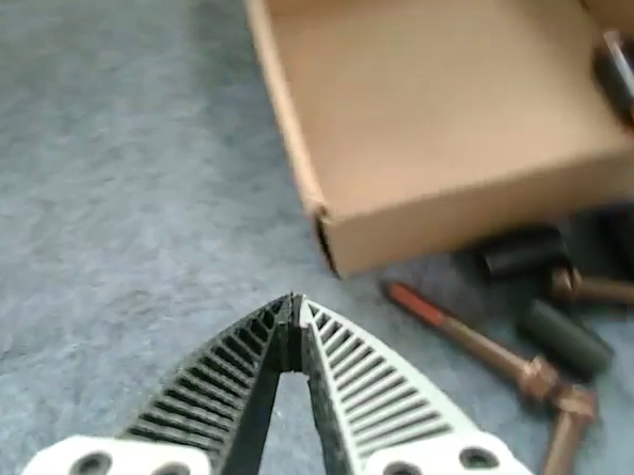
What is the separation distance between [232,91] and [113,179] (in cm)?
8.5

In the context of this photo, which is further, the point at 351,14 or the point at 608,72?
the point at 351,14

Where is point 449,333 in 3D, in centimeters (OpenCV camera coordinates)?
(5.5, 4.0, 20.0)

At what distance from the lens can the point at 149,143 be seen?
0.278 m

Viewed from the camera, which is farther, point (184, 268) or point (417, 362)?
point (184, 268)

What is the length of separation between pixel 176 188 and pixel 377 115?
115 mm

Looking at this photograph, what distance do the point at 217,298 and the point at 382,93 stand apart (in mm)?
140

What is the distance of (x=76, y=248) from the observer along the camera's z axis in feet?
0.836

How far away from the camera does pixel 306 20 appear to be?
298 millimetres

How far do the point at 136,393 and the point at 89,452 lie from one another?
0.154 metres

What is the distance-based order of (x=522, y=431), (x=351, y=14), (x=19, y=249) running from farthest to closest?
(x=351, y=14) > (x=19, y=249) > (x=522, y=431)

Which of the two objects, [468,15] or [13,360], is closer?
[13,360]

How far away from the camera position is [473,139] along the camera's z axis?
24.1cm

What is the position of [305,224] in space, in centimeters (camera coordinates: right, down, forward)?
(-0.6, -0.6, 24.0)

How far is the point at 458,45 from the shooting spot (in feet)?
0.883

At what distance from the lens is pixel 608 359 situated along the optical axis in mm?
180

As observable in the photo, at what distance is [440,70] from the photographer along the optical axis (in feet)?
0.862

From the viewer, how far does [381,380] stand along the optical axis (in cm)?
9.4

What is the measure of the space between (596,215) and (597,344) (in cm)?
6.6

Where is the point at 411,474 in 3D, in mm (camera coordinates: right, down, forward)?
(14, 36, 74)

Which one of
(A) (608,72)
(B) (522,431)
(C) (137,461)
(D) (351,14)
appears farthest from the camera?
(D) (351,14)

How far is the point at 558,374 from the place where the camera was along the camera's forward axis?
0.193m

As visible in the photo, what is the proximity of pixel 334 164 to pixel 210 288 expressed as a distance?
0.088m
